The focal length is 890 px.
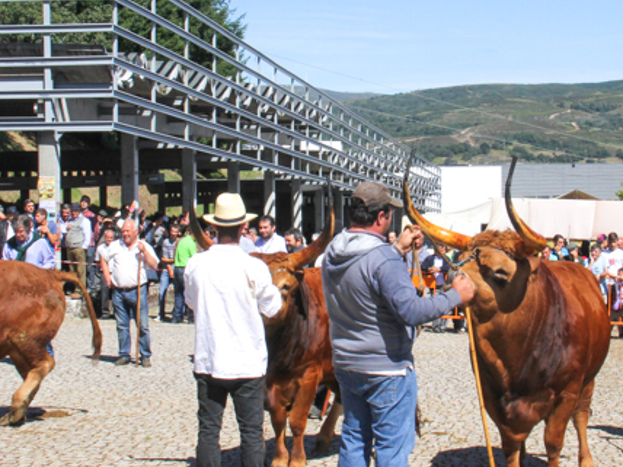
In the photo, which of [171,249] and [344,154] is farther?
[344,154]

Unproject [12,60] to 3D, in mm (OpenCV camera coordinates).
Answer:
(-5841, -3386, 17561)

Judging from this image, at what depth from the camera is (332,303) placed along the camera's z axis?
5.14 m

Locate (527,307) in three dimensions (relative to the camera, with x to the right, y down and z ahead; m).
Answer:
(1.41, 0.48, 5.75)

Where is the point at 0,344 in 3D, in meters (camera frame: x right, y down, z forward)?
(-2.91, 1.04, 8.43)

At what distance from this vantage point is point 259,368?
18.3 feet

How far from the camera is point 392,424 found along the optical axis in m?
4.89

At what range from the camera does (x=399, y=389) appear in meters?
4.91

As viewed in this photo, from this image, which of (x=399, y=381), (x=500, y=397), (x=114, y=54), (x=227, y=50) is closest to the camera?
(x=399, y=381)

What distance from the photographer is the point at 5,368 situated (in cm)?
1169

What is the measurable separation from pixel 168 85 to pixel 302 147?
1303cm

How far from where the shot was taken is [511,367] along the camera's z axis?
5.77 metres

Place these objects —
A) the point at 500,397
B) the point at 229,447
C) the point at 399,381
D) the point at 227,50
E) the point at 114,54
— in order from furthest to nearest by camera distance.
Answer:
the point at 227,50 > the point at 114,54 > the point at 229,447 > the point at 500,397 > the point at 399,381

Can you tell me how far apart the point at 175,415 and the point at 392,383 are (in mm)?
4397

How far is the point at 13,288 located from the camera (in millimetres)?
8563

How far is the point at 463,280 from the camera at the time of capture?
16.3 ft

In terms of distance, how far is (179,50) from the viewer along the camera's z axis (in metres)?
43.1

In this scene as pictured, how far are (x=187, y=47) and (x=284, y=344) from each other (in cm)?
1694

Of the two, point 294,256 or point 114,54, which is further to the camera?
point 114,54

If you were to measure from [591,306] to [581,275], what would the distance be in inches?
24.4

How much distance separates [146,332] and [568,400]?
23.7 ft

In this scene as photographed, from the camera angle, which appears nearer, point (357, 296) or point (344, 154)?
point (357, 296)

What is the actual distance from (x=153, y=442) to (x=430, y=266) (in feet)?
36.6
